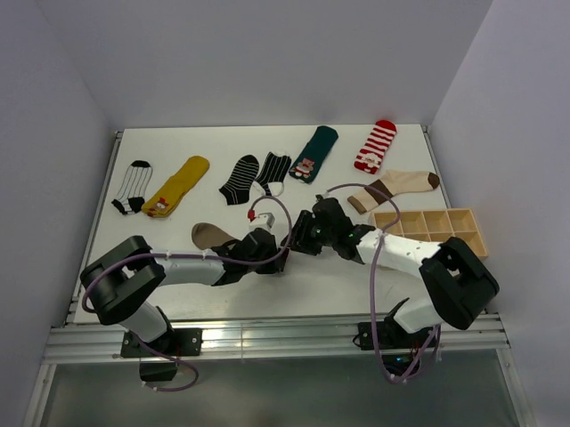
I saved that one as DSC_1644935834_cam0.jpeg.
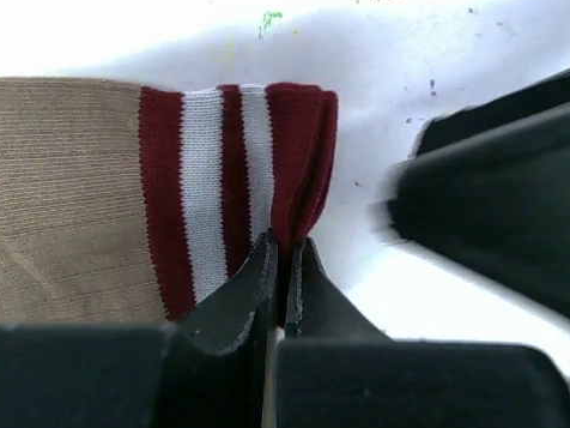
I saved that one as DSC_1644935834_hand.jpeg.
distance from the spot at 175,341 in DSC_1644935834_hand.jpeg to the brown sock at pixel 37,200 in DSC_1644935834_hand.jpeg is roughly 101 mm
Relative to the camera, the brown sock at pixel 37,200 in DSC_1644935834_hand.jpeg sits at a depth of 123 mm.
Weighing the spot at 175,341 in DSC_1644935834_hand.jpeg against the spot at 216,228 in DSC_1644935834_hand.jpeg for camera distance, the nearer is the spot at 175,341 in DSC_1644935834_hand.jpeg.
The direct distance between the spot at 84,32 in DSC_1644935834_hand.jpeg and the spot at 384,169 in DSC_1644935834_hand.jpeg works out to 107 mm.
